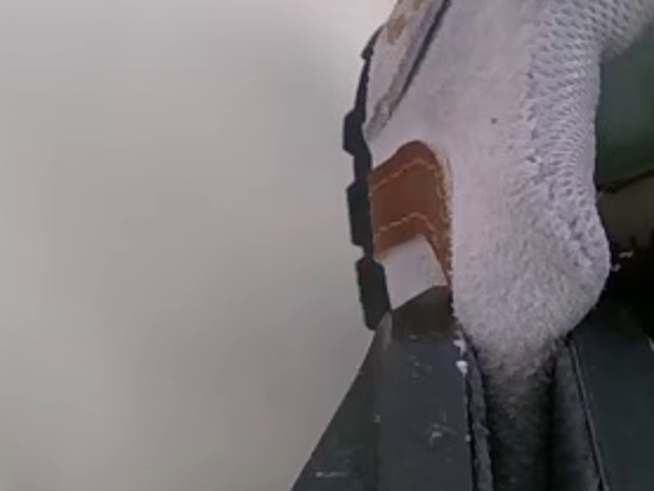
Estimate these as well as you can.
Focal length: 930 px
- camera-to-spot at [641, 388] distance: 0.071 m.
- est. distance the spot at [402, 348] to the spot at [641, 388]: 0.019 m.
- camera depth of the spot at [402, 348]: 0.076 m.
